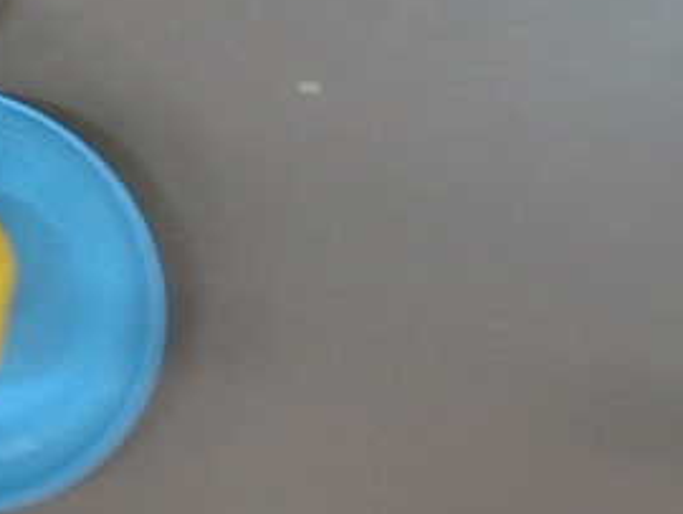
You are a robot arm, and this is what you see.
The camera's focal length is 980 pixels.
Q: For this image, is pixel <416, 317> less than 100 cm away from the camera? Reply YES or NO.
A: YES
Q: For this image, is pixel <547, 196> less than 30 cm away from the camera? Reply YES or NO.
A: NO
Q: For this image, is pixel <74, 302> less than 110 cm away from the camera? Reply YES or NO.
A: YES
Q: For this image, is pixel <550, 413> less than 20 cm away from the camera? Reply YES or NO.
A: NO
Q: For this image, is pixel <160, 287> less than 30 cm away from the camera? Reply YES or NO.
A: NO
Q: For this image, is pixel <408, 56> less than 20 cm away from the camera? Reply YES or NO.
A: NO
